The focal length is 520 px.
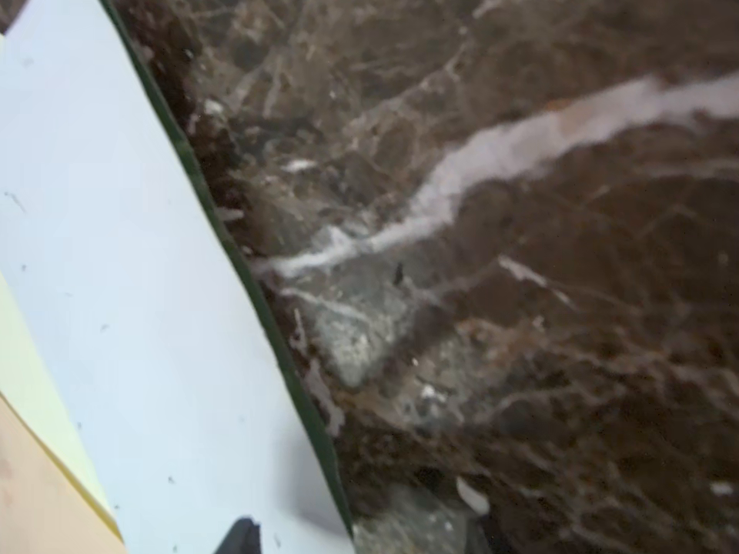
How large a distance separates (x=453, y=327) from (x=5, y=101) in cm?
11.6

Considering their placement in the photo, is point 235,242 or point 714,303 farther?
point 235,242

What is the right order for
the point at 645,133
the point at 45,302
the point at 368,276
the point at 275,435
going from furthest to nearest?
the point at 45,302
the point at 275,435
the point at 368,276
the point at 645,133

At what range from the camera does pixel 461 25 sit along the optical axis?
73mm

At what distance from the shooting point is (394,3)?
0.076 meters

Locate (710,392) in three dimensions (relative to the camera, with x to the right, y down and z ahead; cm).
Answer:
(4.8, 1.5, 7.7)

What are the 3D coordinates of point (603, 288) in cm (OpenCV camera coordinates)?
(3.5, 0.1, 7.8)

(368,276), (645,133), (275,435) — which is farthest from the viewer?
(275,435)

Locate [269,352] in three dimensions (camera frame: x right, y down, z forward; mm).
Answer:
(-21, 14, 109)

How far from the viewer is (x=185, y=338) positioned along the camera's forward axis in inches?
4.69

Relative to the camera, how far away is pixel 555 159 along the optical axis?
7.5cm

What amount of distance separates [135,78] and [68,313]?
0.223 ft

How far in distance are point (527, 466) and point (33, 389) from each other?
14.2cm

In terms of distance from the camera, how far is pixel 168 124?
100mm

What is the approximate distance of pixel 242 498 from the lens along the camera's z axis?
0.423 feet

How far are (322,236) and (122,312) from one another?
0.199 ft

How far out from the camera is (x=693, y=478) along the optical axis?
0.082m

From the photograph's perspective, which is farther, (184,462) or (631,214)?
(184,462)

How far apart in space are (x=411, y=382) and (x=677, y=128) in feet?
0.192

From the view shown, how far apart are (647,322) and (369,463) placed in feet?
0.195

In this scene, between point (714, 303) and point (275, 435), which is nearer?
point (714, 303)

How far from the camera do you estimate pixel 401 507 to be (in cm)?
11.0

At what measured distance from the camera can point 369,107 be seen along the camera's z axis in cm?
8.4
